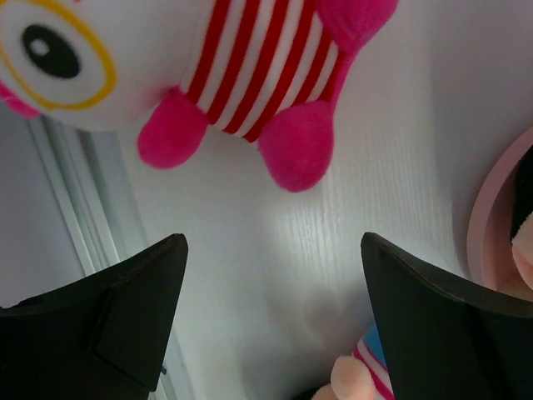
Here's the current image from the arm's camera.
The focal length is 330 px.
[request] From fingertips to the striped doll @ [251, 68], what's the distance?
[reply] 0.078 meters
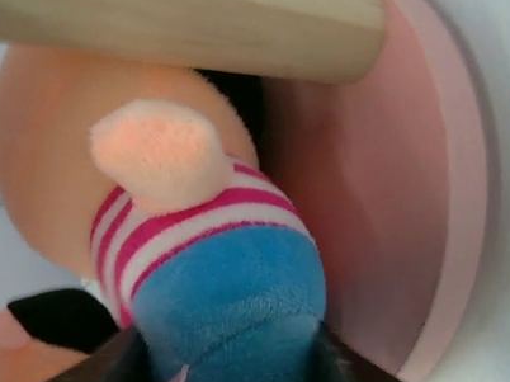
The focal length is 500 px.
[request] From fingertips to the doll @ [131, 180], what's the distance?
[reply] 0.056 meters
